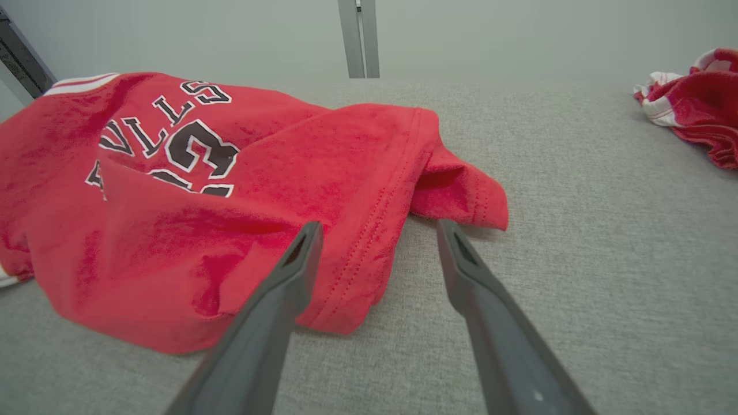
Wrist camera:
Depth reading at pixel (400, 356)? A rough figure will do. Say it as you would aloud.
five inches
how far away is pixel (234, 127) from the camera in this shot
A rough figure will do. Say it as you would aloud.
eight inches
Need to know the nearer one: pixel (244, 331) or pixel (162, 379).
pixel (244, 331)
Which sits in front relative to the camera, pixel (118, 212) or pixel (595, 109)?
pixel (118, 212)
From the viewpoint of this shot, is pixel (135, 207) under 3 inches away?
no
